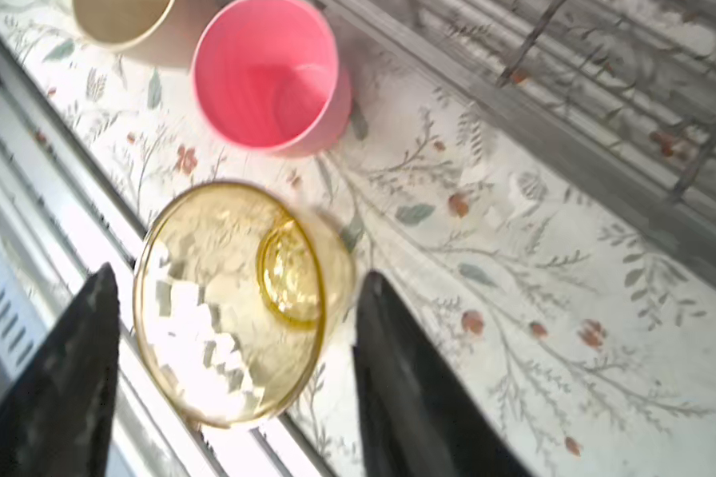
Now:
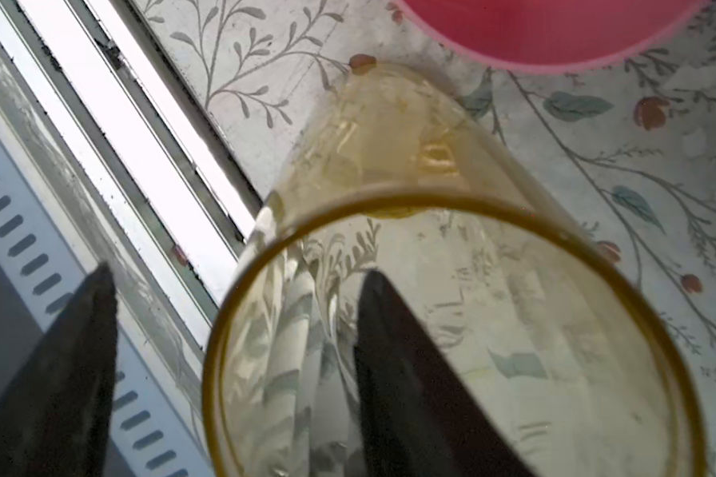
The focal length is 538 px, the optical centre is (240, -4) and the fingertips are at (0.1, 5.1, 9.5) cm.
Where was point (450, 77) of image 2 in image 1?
[334, 215]
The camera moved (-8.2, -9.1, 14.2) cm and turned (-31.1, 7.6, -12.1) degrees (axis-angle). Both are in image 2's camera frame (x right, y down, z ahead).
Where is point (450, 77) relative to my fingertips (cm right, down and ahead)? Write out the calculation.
In image 1: (334, 215)
Lens distortion: small
Without the rotation = (334, 215) rotated by (31.1, -7.6, 12.1) degrees = (242, -82)
Disparity in x = 242 - 450 = -208 px
Pixels from centre = 242 - 240 = 2 px
Depth = (focal length * move right - pixels from centre * move ahead) / disparity = (538 * (-8.2) - 2 * 14.2) / (-208) = (-4411.6 - 28.4) / (-208) = -4440 / (-208) = 21.3 cm
Right of the camera ≈ 8.3 cm
Down from the camera ≈ 3.0 cm
Offset = (right, down, depth) - fingertips = (8.3, 3.0, 21.3) - (0.1, 5.1, 9.5) = (8.2, -2.1, 11.8) cm
Would the fingertips close on that exact spot? no
